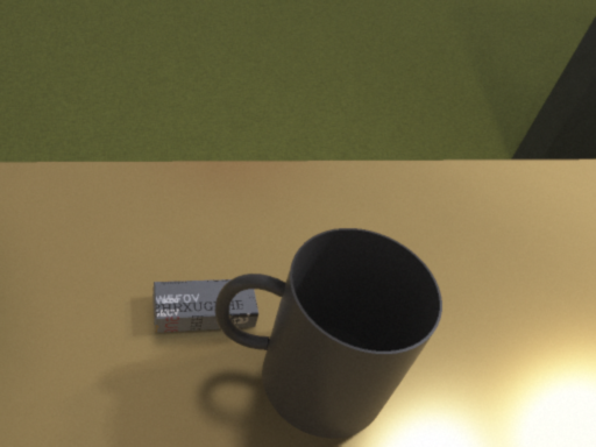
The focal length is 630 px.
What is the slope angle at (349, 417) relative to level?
89 degrees
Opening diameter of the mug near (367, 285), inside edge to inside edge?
94 millimeters
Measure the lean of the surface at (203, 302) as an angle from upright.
90 degrees
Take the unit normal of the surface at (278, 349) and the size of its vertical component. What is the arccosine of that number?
89 degrees
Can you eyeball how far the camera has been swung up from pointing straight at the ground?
46 degrees
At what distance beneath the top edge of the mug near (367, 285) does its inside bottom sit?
109 millimeters
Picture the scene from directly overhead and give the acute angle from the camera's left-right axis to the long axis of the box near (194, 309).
12 degrees
